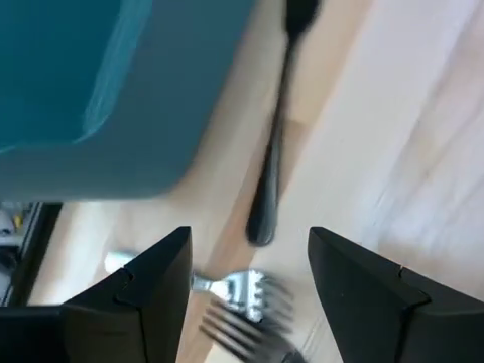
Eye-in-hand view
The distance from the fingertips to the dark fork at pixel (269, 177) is 7 cm.
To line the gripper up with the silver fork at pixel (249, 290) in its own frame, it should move 1 cm right and 6 cm down.
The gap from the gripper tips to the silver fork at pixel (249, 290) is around 7 cm.
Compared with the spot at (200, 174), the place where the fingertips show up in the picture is lower.
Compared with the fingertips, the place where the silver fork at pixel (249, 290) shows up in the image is lower.
